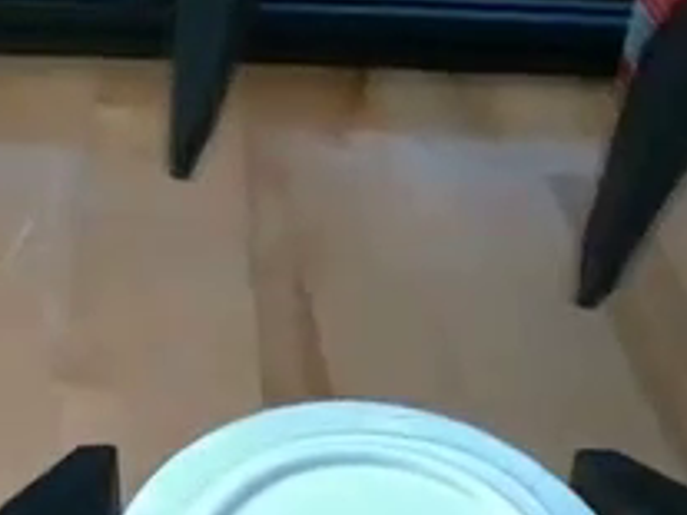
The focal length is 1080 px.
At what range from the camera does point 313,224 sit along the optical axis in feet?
1.018

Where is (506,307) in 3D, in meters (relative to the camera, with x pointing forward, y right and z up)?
(0.291, 0.042, -0.013)

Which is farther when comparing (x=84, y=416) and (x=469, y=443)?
(x=84, y=416)

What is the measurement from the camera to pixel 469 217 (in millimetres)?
322

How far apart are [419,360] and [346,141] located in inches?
4.02

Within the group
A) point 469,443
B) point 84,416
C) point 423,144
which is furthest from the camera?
point 423,144

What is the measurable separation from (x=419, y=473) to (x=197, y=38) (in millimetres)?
101

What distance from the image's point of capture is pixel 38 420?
236mm

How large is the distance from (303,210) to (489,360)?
7.4cm

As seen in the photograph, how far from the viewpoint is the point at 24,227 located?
29.2cm

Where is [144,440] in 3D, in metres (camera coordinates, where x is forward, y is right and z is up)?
(0.236, -0.045, -0.041)

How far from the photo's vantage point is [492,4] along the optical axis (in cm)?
40.5

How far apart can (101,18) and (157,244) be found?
0.111 meters

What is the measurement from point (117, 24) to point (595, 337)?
19.2 cm

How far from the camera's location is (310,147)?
34.2 centimetres

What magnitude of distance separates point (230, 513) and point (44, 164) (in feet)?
0.823

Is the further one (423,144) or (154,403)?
(423,144)

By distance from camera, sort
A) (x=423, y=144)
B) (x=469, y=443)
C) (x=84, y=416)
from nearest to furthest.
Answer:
(x=469, y=443), (x=84, y=416), (x=423, y=144)

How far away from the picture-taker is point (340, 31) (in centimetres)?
38.1

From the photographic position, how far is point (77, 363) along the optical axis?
9.94 inches

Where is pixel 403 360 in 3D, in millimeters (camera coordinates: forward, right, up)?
(268, 14, -26)

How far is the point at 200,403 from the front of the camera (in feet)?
0.810
